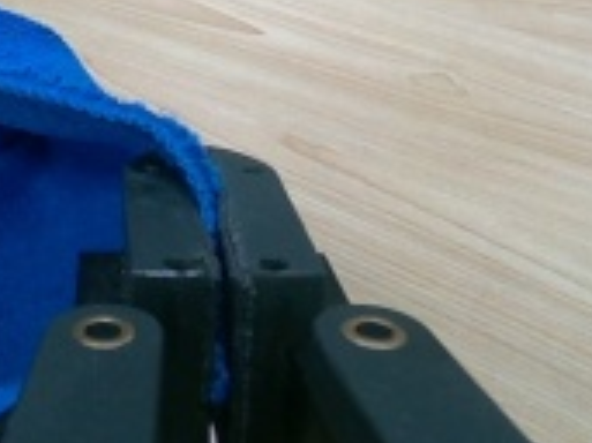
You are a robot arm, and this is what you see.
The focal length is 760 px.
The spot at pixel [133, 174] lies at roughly 10.0 centimeters from the camera.
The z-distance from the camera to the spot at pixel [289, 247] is 8.5 centimeters.
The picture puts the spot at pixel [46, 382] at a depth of 6.1 centimeters.
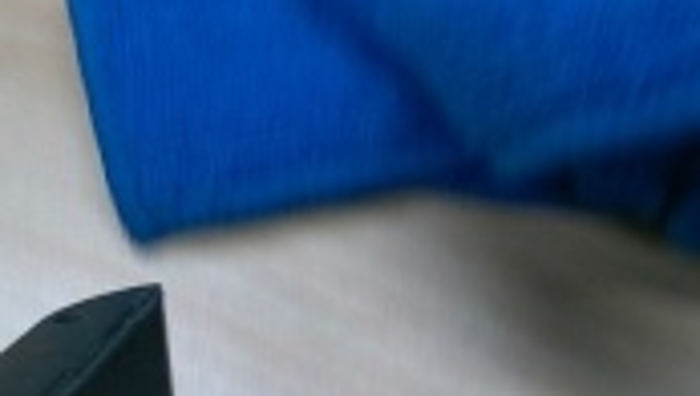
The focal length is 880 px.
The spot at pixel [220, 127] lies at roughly 20.5 centimeters from the camera.
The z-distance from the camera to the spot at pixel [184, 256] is 20.3 centimeters.
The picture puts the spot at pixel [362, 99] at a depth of 20.0 centimeters.
